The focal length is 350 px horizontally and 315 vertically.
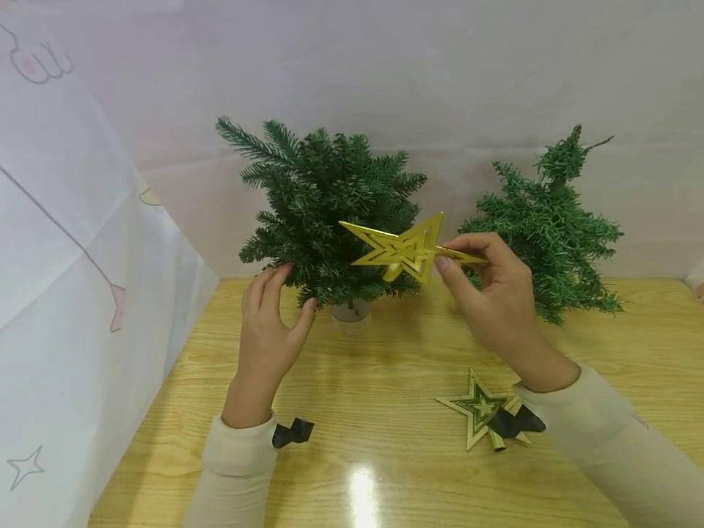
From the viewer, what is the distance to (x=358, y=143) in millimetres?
413

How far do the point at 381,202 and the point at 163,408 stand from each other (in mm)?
507

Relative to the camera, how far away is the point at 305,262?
0.434 metres

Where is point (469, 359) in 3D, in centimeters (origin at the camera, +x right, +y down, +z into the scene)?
(20.4, 18.2, 59.9)

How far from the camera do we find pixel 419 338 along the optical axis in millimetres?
640

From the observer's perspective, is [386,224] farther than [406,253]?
Yes

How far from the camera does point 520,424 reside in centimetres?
33.3

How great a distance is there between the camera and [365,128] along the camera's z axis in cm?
48.2

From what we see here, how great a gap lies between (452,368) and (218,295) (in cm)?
50.7

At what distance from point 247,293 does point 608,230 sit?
0.471 m

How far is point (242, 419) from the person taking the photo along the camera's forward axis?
1.243ft

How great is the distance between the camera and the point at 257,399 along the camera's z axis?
15.12 inches

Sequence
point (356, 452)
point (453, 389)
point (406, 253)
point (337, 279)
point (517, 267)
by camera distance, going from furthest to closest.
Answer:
point (453, 389)
point (356, 452)
point (337, 279)
point (406, 253)
point (517, 267)

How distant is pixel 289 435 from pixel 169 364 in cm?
33.9

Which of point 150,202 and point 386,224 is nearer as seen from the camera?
point 386,224

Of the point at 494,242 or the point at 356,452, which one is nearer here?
the point at 494,242

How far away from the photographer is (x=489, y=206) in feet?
1.631

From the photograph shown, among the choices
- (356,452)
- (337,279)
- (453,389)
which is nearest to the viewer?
(337,279)

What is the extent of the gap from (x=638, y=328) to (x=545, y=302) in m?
0.296

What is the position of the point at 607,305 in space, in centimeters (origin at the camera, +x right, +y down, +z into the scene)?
(36.7, 6.6, 49.1)

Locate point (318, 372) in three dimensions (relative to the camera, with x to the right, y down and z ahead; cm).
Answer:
(-5.8, 20.6, 59.9)

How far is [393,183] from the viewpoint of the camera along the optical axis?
1.525ft

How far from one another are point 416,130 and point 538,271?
0.274 meters
